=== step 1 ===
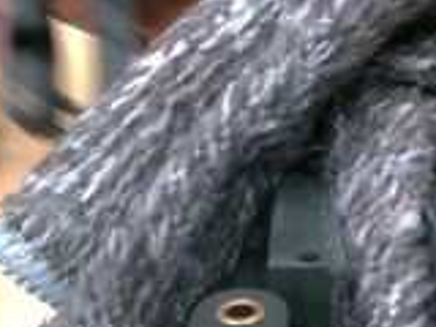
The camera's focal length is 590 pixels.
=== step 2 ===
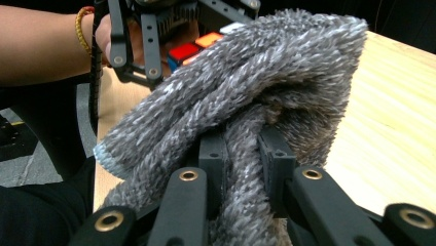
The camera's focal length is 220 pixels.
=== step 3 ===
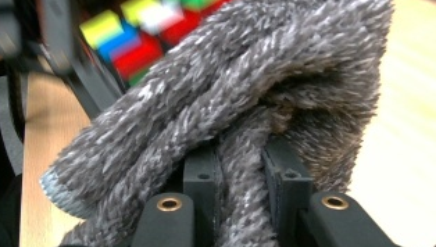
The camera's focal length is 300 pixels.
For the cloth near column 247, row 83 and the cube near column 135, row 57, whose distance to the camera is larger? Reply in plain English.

Comparing the cube near column 135, row 57 and the cloth near column 247, row 83, the more distant object is the cube.

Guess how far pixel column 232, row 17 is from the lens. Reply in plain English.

Along the camera's viewing axis, pixel column 232, row 17 is 8.0 cm out.

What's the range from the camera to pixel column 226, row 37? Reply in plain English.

The picture puts pixel column 226, row 37 at a depth of 7.9 cm.

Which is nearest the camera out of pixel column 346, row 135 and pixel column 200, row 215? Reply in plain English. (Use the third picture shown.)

Of pixel column 346, row 135 and pixel column 200, row 215, the one in front from the camera's view is pixel column 200, row 215.

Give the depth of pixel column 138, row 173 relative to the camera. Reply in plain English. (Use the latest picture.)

Pixel column 138, row 173 lies at roughly 7.6 cm from the camera.

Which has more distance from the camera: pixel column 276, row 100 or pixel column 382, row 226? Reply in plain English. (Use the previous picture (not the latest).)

Of pixel column 382, row 226 and pixel column 276, row 100, the one farther from the camera is pixel column 276, row 100.

